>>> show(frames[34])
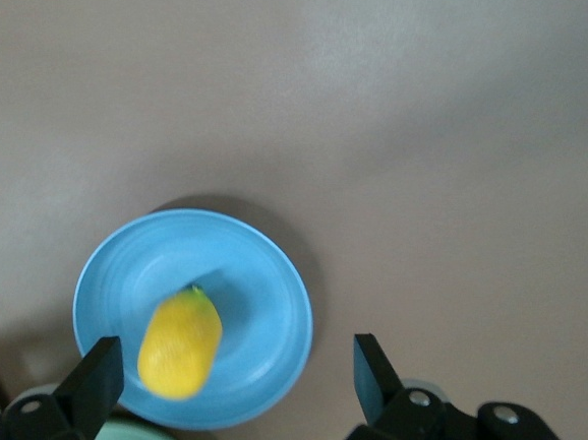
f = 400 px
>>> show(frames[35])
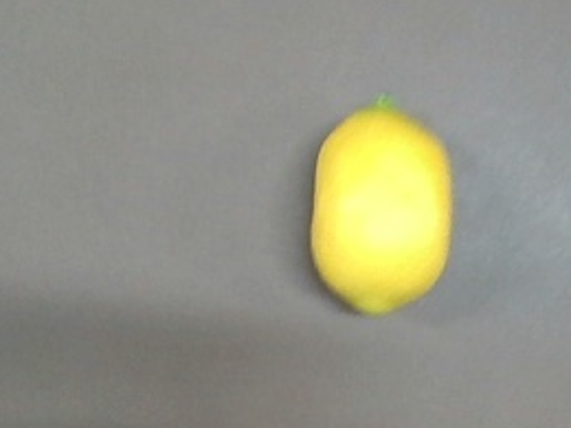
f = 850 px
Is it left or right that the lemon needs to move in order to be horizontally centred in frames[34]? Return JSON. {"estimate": "right"}
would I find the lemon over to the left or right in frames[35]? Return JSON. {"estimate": "right"}
